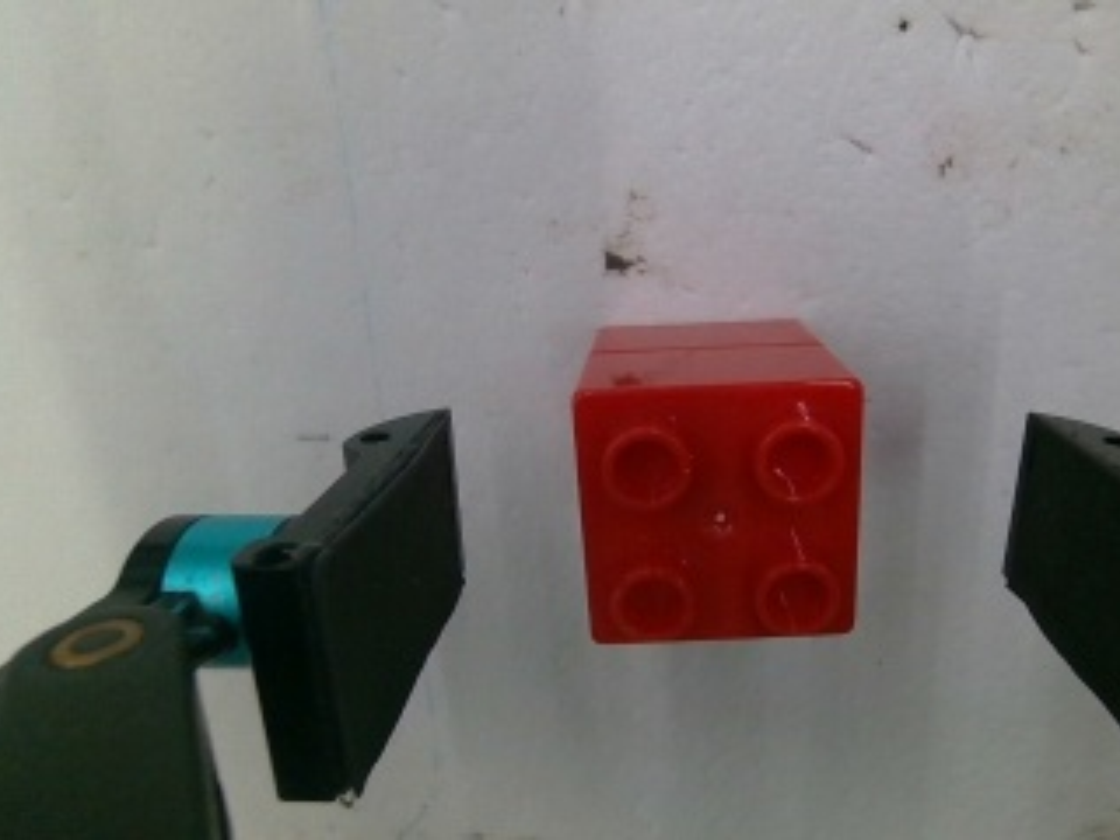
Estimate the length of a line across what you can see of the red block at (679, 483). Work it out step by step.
Real size ≈ 3.0 cm
Edges: (579, 483), (859, 483)
Apparent size = 859 - 579 = 280 px
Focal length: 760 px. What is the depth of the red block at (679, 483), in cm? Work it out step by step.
Distance = focal length * real size / apparent size = 760 * 3.0 / 280 = 8.1 cm
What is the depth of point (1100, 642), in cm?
8.2
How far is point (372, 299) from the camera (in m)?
0.115
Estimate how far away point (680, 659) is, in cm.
13.3
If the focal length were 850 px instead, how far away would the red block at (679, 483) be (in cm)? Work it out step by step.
Distance = focal length * real size / apparent size = 850 * 3.0 / 280 = 9.1 cm
